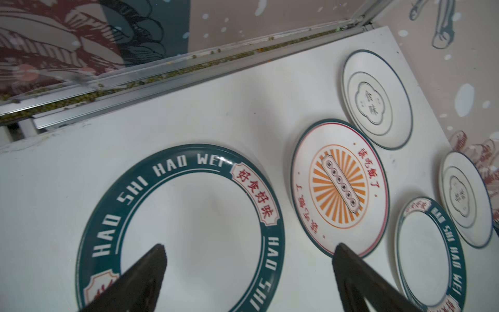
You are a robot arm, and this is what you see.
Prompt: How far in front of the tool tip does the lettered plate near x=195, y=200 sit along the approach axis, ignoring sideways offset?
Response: about 8.0 cm

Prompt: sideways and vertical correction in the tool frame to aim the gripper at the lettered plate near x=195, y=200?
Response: 5.6 cm left, 3.6 cm down

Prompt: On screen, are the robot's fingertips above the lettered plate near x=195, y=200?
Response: no

